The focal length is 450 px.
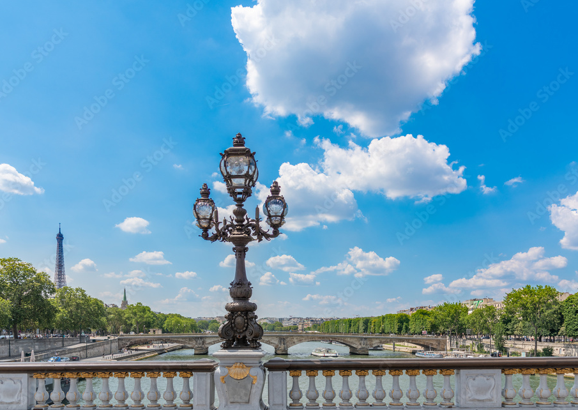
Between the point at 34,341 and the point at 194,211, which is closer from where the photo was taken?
the point at 194,211

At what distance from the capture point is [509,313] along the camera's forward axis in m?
74.7

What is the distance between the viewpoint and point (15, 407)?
7.04 m

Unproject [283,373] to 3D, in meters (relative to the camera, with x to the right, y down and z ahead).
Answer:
(-0.09, 2.72, 7.18)

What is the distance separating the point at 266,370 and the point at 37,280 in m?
70.9

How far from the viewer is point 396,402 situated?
715cm

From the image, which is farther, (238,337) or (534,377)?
(534,377)

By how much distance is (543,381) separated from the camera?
284 inches

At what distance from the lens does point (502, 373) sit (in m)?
7.31

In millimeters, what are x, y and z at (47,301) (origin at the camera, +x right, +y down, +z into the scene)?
(-37114, 14769, 67786)

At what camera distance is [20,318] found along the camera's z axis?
2530 inches

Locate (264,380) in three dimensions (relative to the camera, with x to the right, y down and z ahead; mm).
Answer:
(-388, 2717, 6860)

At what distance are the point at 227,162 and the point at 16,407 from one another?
5232mm

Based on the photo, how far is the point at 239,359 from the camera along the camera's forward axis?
6.92 meters

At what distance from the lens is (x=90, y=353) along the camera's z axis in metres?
71.7

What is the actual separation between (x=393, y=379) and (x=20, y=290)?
71.2 m

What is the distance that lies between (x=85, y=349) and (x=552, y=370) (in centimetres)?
7344

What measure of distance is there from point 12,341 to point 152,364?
66457mm

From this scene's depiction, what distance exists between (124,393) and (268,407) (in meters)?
2.32

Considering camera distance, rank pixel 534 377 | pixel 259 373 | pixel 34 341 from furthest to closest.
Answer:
1. pixel 34 341
2. pixel 534 377
3. pixel 259 373

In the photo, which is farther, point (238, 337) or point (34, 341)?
point (34, 341)

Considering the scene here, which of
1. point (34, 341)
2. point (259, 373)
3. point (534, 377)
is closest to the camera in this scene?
point (259, 373)

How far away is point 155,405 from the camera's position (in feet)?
22.9
